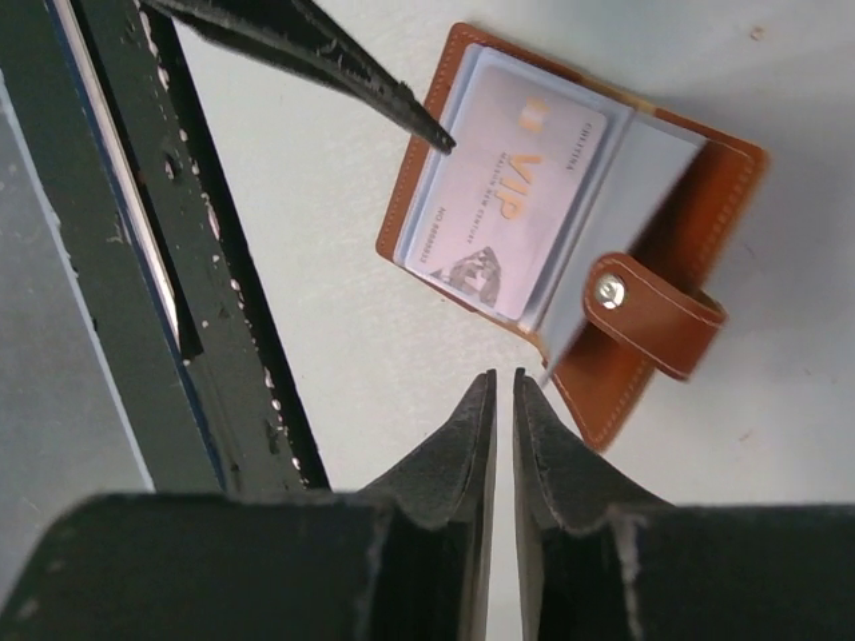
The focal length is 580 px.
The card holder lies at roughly 6.0 inches from the camera.
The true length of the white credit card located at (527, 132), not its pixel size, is 3.4 inches.
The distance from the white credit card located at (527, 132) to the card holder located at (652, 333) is 4.1 inches.
